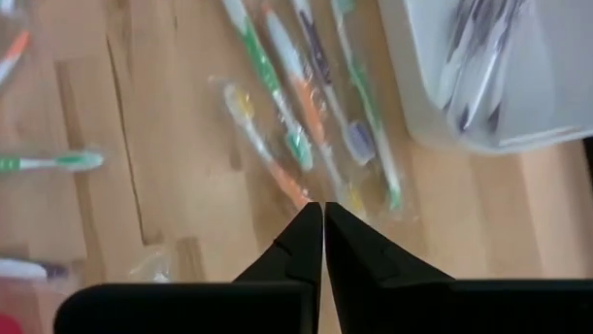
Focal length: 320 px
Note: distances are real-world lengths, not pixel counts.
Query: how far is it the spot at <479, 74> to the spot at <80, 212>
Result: 12.1 inches
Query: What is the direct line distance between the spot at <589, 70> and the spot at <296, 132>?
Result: 8.3 inches
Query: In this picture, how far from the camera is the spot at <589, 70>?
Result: 8.6 inches
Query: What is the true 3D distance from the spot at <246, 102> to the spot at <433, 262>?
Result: 7.5 inches
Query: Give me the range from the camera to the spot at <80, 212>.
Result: 9.6 inches
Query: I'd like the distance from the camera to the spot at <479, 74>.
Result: 8.3 inches
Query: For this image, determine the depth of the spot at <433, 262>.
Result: 9.7 inches
